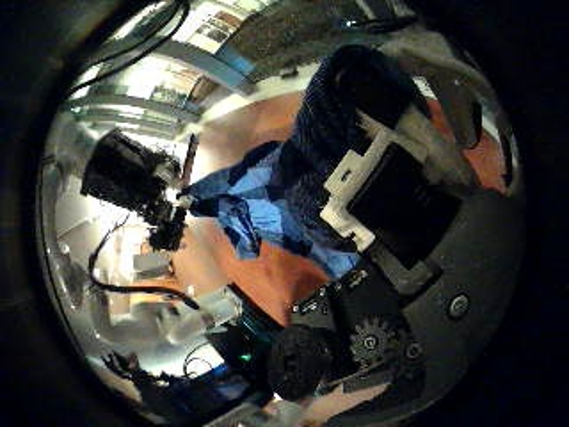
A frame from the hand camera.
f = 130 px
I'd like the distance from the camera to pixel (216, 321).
395 mm

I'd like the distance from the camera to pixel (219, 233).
465 mm

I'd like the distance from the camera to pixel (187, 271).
3006 mm

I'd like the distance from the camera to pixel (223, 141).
476 mm

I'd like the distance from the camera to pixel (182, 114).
1353 mm

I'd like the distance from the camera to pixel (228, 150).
447 mm

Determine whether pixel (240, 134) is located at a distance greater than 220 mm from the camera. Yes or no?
yes

